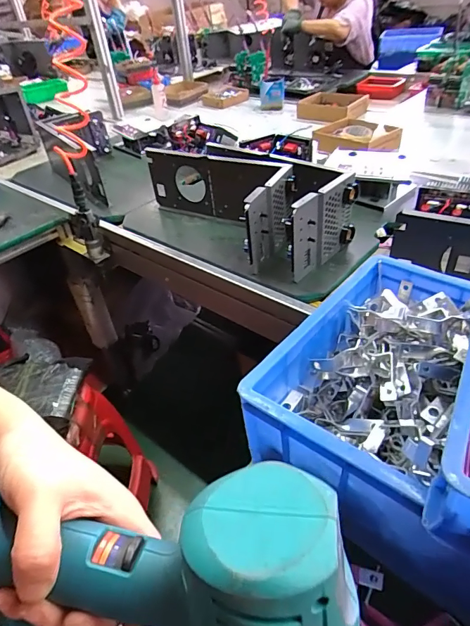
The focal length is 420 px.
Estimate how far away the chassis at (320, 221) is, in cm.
77.3
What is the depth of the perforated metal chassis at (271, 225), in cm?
80.9
